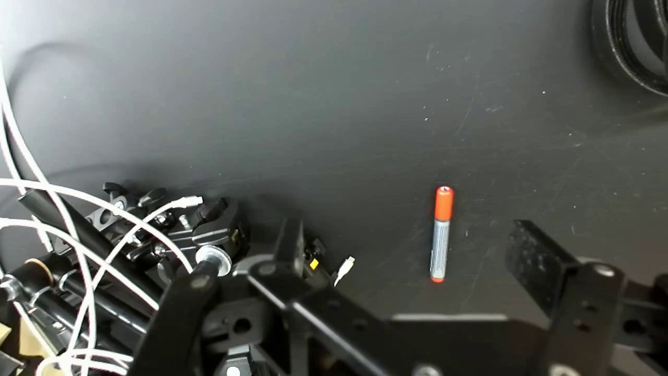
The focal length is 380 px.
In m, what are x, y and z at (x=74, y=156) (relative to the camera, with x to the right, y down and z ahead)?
(-0.294, -0.037, 0.432)

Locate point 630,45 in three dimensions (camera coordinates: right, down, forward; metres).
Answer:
(0.267, -0.132, 0.348)

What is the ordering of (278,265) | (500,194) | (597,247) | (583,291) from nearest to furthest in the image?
1. (583,291)
2. (278,265)
3. (500,194)
4. (597,247)

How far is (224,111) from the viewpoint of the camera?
0.41 metres

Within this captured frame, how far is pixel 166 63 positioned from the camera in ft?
1.26

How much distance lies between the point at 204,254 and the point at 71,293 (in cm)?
20.1

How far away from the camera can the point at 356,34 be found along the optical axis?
0.37 meters

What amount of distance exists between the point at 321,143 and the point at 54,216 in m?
0.27

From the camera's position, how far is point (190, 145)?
424 mm

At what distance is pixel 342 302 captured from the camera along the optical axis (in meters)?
0.09

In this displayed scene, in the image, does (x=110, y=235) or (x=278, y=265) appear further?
(x=110, y=235)

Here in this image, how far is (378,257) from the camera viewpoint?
0.49 m

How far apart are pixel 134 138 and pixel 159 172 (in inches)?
1.76

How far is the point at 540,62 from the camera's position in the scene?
0.38 metres

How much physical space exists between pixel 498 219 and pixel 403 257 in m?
0.12

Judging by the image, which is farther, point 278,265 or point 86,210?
point 86,210

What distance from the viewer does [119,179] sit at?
17.47 inches

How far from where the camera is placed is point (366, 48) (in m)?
0.38

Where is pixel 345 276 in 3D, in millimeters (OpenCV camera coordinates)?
(13, 114, 505)

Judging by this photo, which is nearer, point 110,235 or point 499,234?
point 110,235

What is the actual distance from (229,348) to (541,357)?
8.5 centimetres

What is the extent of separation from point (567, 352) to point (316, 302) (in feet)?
0.17

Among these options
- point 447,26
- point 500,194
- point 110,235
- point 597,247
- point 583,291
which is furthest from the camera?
point 597,247
